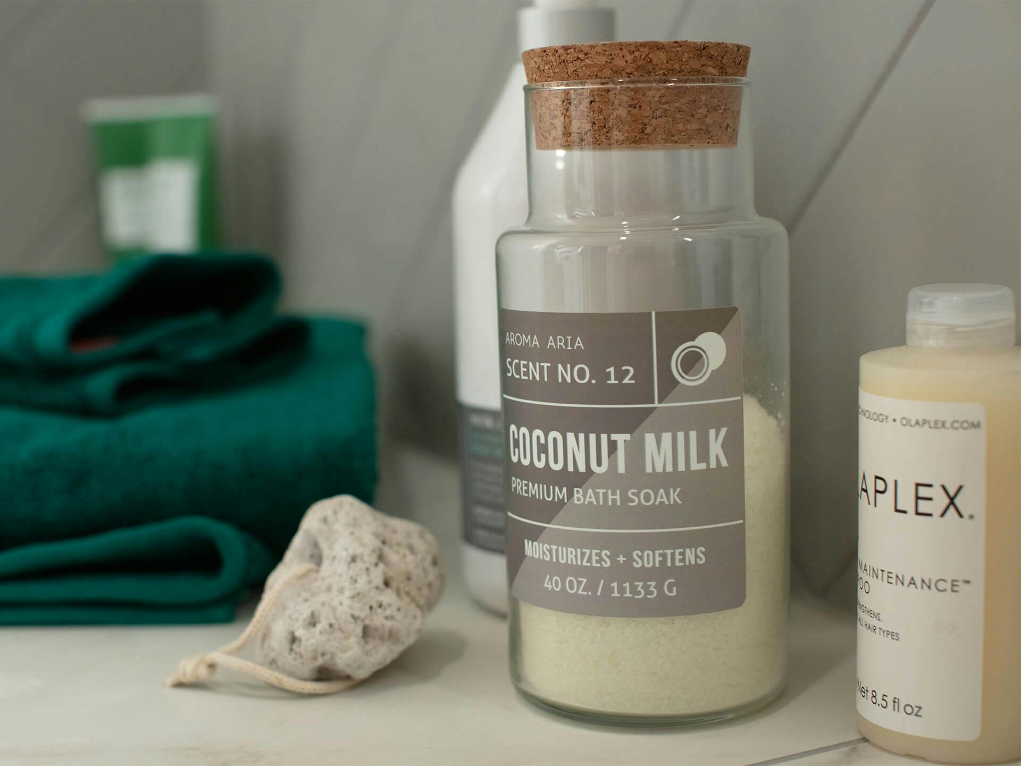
At full length, the cork stopper measures close to 7.7 cm.
The length of the glass jar neck is about 8.5 cm.
Measured across, the gray product label @ (623, 459) comes to 8.8 cm.
